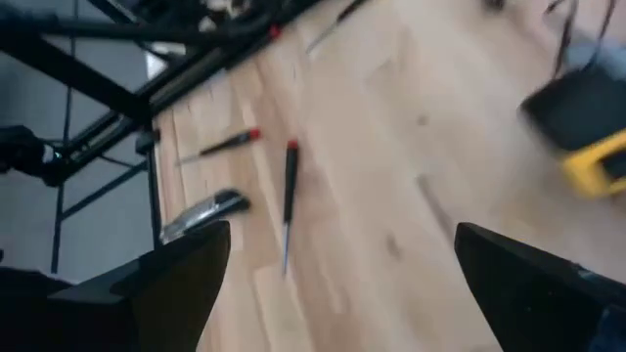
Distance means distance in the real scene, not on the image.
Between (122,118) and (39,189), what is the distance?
2625mm

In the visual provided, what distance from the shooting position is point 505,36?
0.345 m

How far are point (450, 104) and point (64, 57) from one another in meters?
0.524

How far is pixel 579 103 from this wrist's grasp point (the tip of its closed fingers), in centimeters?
17.6

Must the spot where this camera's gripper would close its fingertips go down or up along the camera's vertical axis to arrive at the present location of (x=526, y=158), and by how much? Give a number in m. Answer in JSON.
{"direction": "up", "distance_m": 0.036}

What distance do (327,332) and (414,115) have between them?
256 millimetres

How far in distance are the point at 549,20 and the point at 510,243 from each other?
0.361 meters

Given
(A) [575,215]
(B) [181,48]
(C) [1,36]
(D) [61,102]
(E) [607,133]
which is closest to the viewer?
(E) [607,133]

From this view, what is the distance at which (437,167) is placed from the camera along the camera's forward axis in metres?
0.333

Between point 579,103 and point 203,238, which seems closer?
point 203,238

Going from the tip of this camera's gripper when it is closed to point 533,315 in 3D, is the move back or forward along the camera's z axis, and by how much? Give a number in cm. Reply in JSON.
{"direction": "back", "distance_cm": 3.6}

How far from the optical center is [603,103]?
178 millimetres

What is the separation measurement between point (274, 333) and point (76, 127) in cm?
285.5

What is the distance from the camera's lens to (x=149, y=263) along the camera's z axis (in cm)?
7.1

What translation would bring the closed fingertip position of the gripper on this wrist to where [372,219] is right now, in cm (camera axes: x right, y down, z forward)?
(5.2, 2.7, 23.7)

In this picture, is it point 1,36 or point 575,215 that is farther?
point 1,36

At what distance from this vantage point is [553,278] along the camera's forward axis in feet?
0.222

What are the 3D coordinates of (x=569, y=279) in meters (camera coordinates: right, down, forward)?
(0.054, 0.021, 0.066)

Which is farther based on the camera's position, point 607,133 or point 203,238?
point 607,133

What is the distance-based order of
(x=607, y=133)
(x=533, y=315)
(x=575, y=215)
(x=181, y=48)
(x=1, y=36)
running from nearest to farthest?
1. (x=533, y=315)
2. (x=607, y=133)
3. (x=575, y=215)
4. (x=1, y=36)
5. (x=181, y=48)

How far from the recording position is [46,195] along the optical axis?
7.842ft

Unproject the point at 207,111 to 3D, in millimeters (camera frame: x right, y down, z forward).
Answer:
(-176, -108, 521)

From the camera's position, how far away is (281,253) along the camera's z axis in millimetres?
381

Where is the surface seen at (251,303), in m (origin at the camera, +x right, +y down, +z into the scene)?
(-0.075, 0.150, 0.376)

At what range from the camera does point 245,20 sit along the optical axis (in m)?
0.525

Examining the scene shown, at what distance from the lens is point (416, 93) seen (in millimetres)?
370

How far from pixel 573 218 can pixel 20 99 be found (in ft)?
13.953
